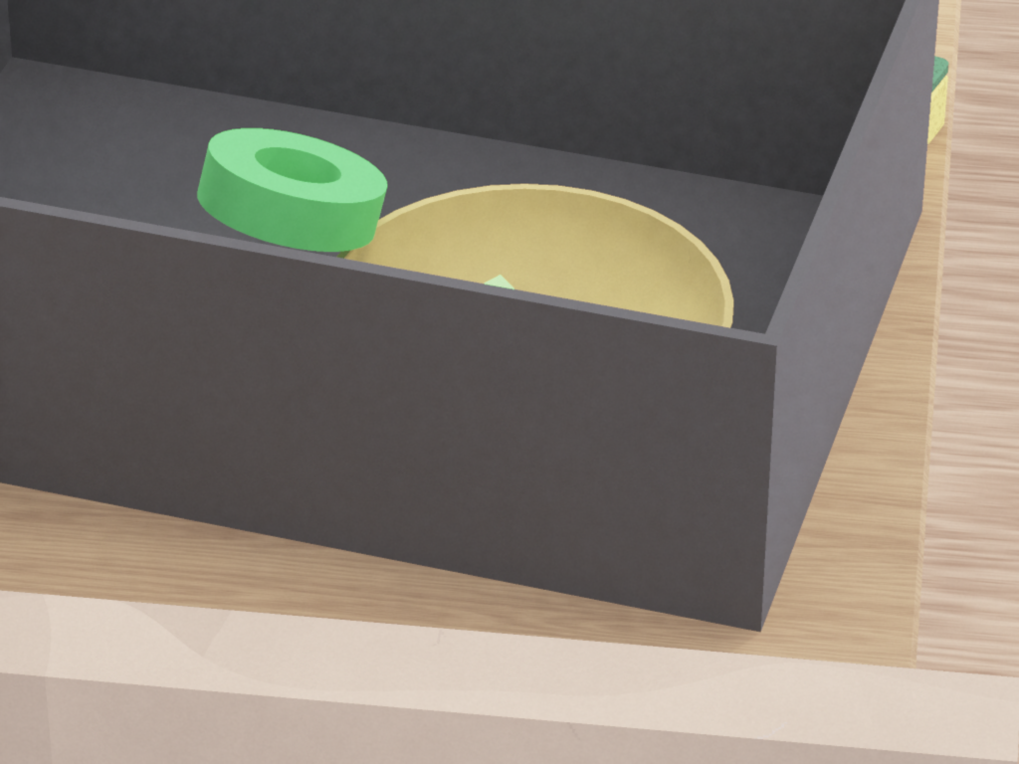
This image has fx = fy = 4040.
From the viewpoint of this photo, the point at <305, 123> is 1.60 meters away.
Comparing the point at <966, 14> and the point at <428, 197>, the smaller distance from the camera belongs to the point at <428, 197>.
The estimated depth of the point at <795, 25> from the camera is 1.52 meters.
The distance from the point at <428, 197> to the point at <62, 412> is 0.22 meters.
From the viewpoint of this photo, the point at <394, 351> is 1.33 meters away.
